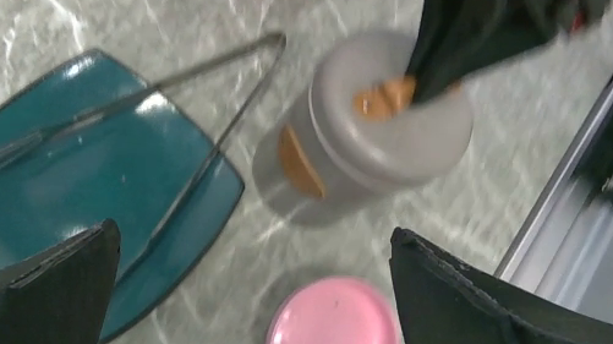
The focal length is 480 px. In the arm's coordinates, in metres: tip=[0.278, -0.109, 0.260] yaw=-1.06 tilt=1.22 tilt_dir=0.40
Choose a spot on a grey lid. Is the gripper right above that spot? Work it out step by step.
Grey lid: pixel (405, 149)
Where the gripper would land: (174, 298)
Offset right in the picture: about 0.106 m
Offset up in the picture: about 0.072 m
Picture right, in the arm's axes = (cos(yaw), sin(yaw)) = (cos(-1.06), sin(-1.06)) = (0.489, -0.872)
Picture up, in the arm's axes = (-sin(yaw), cos(yaw)) = (0.872, 0.489)
Move = offset right * picture right + offset up * picture up = 0.106 * (0.489, -0.872) + 0.072 * (0.872, 0.489) = (0.115, -0.057) m
Target = tip + move = (0.278, -0.109) + (0.115, -0.057) = (0.393, -0.166) m
Length of the move = sqrt(0.115^2 + (-0.057)^2) = 0.128 m
Lined up (within 0.02 m)? 0.128 >= 0.02, so no
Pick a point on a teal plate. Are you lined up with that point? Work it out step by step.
Teal plate: pixel (120, 170)
Where the gripper would land: (174, 298)
Offset right in the picture: about -0.051 m
Offset up in the picture: about 0.093 m
Picture right, in the arm's axes = (cos(yaw), sin(yaw)) = (cos(-1.06), sin(-1.06)) = (0.489, -0.872)
Picture up, in the arm's axes = (-sin(yaw), cos(yaw)) = (0.872, 0.489)
Move = offset right * picture right + offset up * picture up = -0.051 * (0.489, -0.872) + 0.093 * (0.872, 0.489) = (0.056, 0.090) m
Target = tip + move = (0.278, -0.109) + (0.056, 0.090) = (0.334, -0.019) m
Length of the move = sqrt(0.056^2 + 0.090^2) = 0.106 m
Lined up (within 0.02 m)? 0.106 >= 0.02, so no
